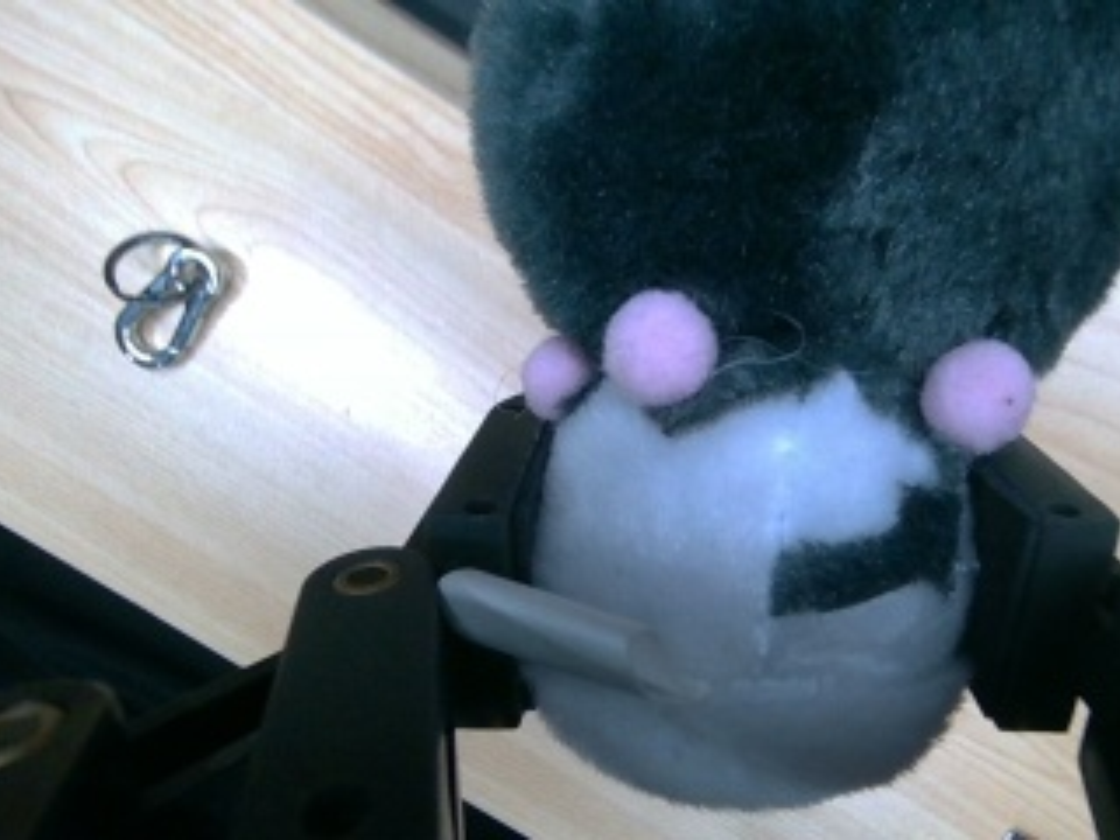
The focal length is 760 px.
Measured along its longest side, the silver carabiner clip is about 4.6 cm.
